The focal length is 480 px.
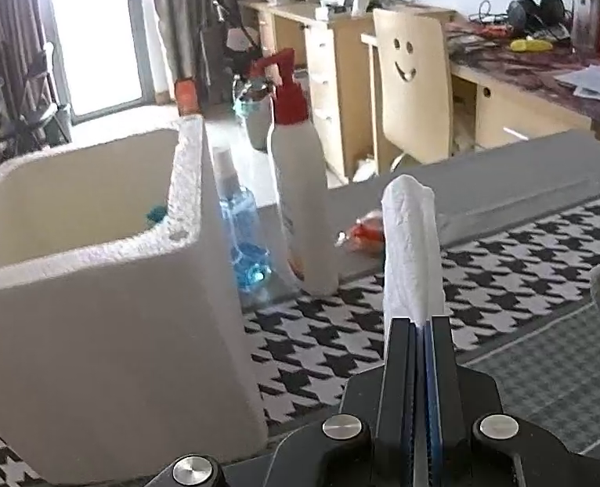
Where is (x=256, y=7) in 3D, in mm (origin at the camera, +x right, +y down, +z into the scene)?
(-323, -1407, 2687)

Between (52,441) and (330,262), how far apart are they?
0.252 m

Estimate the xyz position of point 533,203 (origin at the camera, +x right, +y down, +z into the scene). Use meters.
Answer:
(0.250, -0.041, 0.476)

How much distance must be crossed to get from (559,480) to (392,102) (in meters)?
1.370

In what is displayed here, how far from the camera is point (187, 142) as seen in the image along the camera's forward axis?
0.972ft

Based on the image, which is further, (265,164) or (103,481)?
(265,164)

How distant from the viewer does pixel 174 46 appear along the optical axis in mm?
3305

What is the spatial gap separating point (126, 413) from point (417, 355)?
191mm

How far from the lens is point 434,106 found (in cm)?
112.3

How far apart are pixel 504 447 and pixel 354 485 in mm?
25

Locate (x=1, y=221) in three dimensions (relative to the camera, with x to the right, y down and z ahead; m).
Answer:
(-0.208, -0.010, 0.286)

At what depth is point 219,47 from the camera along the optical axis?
302.3 centimetres

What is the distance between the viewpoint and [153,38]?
11.084ft

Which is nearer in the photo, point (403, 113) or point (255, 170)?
point (403, 113)

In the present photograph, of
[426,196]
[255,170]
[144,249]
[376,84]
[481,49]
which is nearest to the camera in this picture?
[426,196]

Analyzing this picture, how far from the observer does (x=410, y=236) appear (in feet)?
0.495

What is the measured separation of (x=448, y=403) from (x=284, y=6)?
2.624 m

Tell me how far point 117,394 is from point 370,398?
18.5cm

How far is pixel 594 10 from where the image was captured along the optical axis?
0.962 meters

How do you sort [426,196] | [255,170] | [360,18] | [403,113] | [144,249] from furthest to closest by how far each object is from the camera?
[255,170], [360,18], [403,113], [144,249], [426,196]

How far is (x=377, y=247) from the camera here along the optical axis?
433 mm

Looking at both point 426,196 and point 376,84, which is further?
point 376,84

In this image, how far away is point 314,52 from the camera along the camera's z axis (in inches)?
76.69
